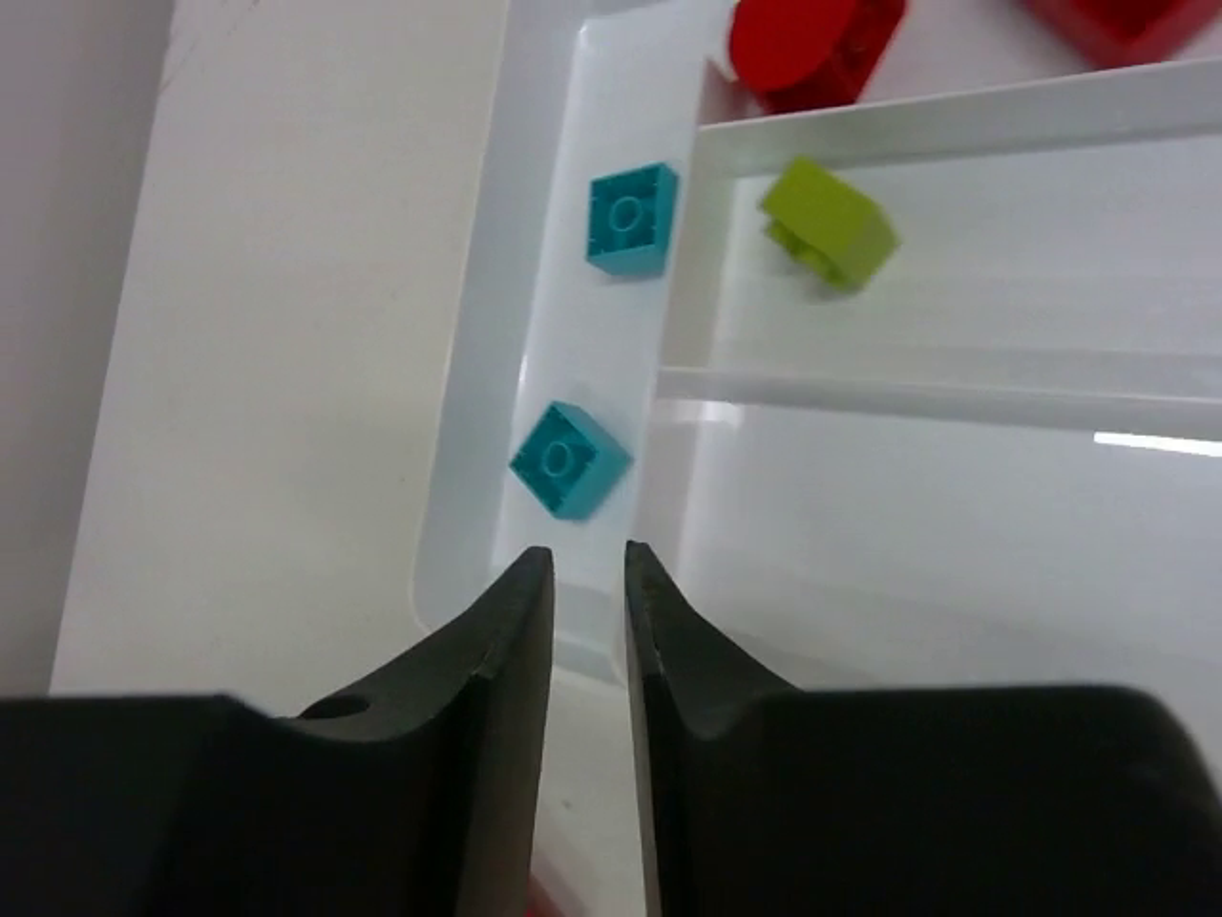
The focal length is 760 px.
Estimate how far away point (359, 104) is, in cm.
40.9
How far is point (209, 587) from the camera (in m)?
0.439
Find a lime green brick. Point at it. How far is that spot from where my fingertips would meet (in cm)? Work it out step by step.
Where the fingertips would meet: at (587, 561), depth ≈ 14.9 cm
Lime green brick: at (829, 228), depth ≈ 21.5 cm
Ahead = object depth - fingertip depth = 21.5 - 14.9 = 6.6 cm
Right of the fingertips ≈ 6.7 cm
Down from the fingertips ≈ -8.7 cm
Distance = √(ahead² + right² + down²) = √(6.6² + 6.7² + (-8.7)²) = 12.8 cm
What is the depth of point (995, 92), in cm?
19.7
